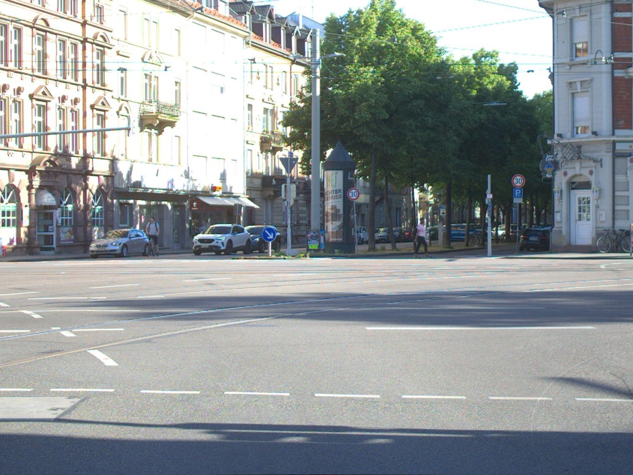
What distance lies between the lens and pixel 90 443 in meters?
8.58

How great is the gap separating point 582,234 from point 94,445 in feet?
172

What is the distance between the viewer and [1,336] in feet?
51.5

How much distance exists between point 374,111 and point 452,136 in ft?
16.8

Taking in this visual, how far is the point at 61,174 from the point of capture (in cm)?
6914

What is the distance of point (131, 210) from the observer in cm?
7734

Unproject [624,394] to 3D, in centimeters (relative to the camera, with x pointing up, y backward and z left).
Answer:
(-131, -1134, -258)

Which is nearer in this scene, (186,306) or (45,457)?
(45,457)

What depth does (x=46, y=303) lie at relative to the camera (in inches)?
849

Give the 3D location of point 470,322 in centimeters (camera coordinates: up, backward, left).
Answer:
(-112, -1793, -203)

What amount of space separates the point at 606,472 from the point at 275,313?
1122 centimetres

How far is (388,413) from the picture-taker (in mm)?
10117

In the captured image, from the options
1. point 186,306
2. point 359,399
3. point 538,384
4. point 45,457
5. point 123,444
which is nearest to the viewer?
point 45,457

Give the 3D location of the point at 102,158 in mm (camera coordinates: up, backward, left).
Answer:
(4284, -73723, 11657)

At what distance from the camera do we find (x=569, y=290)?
24446 mm

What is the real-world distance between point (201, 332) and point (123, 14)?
62500mm

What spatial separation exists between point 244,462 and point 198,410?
6.70ft

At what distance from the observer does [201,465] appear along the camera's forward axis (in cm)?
793

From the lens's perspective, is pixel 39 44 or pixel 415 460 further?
pixel 39 44

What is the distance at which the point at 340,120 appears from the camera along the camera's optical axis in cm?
6870

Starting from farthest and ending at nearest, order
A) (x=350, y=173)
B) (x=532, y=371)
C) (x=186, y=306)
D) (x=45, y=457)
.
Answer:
(x=350, y=173) → (x=186, y=306) → (x=532, y=371) → (x=45, y=457)

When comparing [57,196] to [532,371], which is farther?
[57,196]

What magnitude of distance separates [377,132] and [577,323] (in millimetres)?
50014
